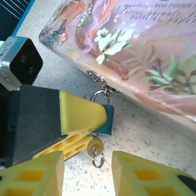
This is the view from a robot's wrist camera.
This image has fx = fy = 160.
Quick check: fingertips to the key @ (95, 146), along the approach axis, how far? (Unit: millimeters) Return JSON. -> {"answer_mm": 28}
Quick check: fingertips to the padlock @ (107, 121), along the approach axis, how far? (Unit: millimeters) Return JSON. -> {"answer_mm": 38}
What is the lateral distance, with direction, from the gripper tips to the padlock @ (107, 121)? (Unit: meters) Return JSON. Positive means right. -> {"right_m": 0.016}
